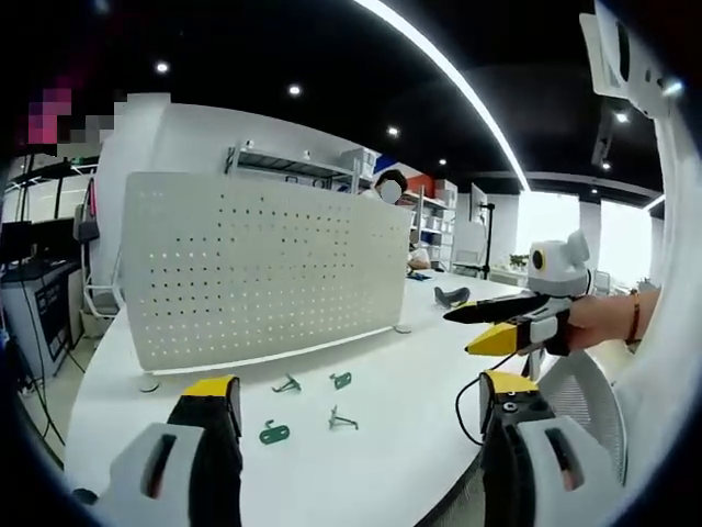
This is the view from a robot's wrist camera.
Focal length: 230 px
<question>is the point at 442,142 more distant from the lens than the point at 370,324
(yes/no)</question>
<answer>Yes.</answer>
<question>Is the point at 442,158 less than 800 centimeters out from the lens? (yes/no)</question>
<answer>Yes.</answer>
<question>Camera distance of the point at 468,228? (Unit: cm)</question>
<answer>Somewhere near 482 centimeters.</answer>
